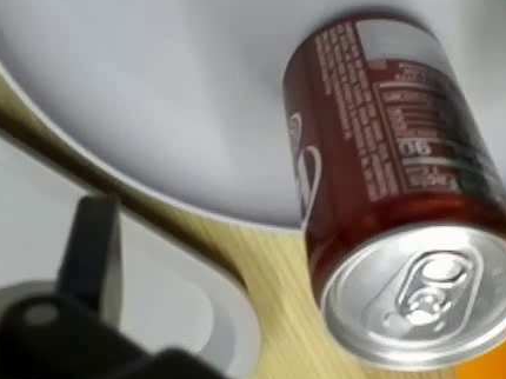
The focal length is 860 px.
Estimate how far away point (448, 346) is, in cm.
22.6
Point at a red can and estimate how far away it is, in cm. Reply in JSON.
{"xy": [420, 274], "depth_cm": 21.3}
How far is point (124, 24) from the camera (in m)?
0.29
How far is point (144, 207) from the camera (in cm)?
34.1
